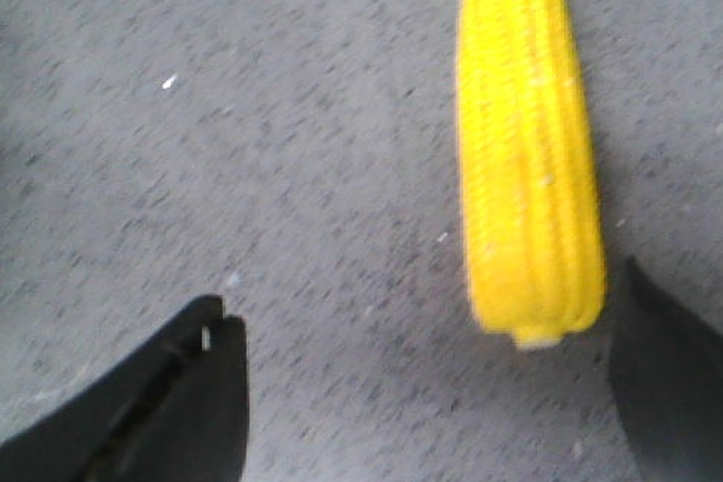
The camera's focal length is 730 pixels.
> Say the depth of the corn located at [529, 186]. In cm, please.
25.1 cm.
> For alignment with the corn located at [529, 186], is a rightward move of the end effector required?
Yes.
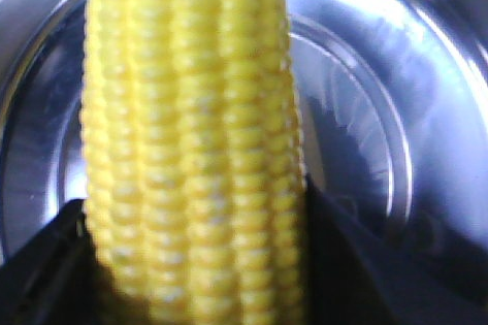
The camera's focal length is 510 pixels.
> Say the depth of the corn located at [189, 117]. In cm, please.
8.6 cm.
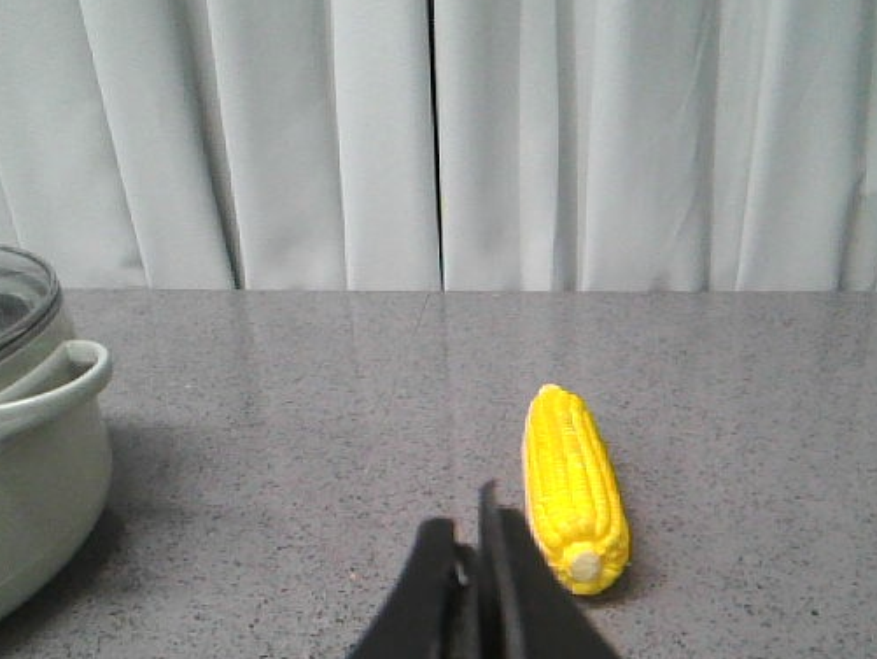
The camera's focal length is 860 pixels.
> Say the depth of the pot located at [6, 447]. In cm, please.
37.8 cm.
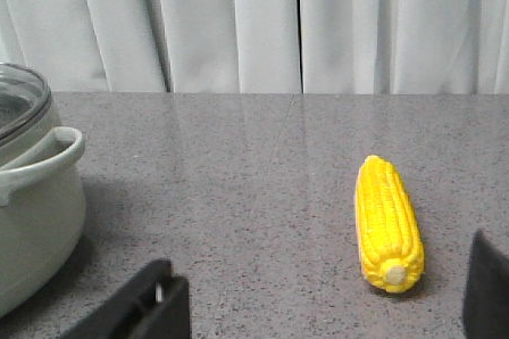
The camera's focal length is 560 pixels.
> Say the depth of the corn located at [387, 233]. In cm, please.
41.0 cm.
